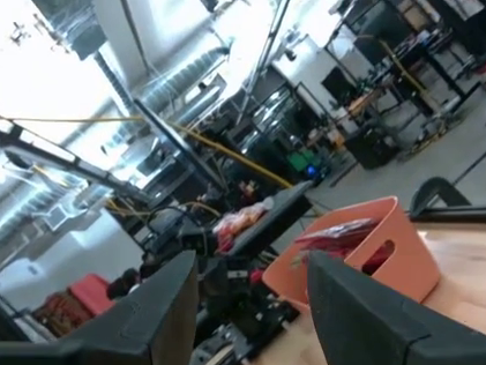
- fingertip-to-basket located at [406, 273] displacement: Right: 226 millimeters; down: 198 millimeters; forward: 315 millimeters
